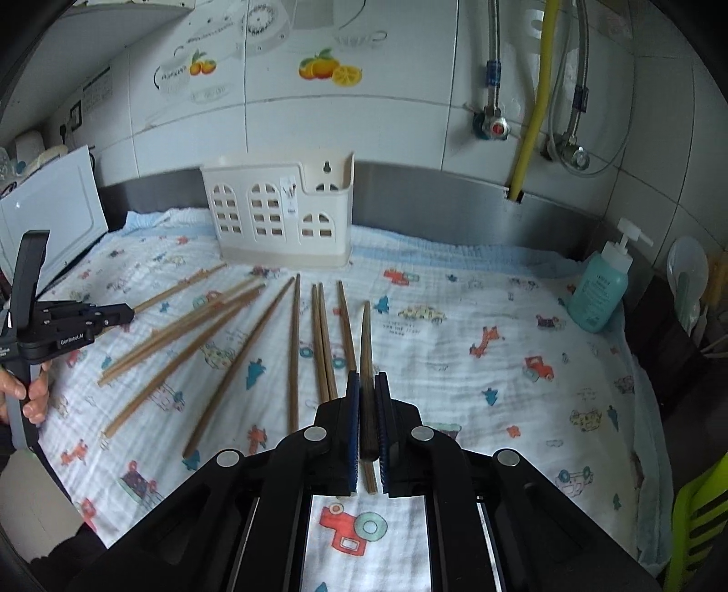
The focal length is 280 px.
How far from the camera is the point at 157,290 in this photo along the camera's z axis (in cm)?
31.2

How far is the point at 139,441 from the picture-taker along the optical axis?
0.165 m

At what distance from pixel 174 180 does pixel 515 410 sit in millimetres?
666

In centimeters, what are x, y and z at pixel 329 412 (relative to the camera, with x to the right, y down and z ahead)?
(-1.2, 3.5, 9.1)

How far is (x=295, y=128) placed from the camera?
0.375 meters

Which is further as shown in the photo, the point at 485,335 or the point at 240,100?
the point at 240,100

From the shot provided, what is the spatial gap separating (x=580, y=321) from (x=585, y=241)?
192 mm

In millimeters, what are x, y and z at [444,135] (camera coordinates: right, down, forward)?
(122, -262, 350)

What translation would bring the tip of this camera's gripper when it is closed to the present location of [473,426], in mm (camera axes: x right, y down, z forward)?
(90, 60, 74)

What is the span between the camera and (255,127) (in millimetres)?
376

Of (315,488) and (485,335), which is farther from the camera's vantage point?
(485,335)

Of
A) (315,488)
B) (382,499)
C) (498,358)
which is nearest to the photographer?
(315,488)

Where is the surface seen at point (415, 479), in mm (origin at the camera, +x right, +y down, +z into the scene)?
(13, 44, 62)

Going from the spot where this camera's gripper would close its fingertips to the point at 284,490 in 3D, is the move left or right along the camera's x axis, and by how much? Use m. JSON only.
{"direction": "left", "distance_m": 0.019}

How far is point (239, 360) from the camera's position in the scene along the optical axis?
0.238 m

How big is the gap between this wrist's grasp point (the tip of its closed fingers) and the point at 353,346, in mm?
133

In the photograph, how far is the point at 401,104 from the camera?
0.329m

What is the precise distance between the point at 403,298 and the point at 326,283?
95mm

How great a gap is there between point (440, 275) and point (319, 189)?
197 millimetres

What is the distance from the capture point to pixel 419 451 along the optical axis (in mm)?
70

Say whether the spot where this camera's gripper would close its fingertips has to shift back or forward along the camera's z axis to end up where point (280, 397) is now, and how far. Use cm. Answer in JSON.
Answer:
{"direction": "forward", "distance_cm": 8.9}

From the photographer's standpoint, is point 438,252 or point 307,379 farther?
point 438,252

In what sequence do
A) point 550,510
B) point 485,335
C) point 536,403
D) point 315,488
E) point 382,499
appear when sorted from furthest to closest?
point 485,335 > point 536,403 > point 382,499 > point 315,488 > point 550,510

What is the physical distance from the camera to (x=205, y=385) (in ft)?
0.716

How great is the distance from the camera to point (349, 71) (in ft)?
0.993

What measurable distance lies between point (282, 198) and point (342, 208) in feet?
0.232

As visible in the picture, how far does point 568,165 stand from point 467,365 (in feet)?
1.077
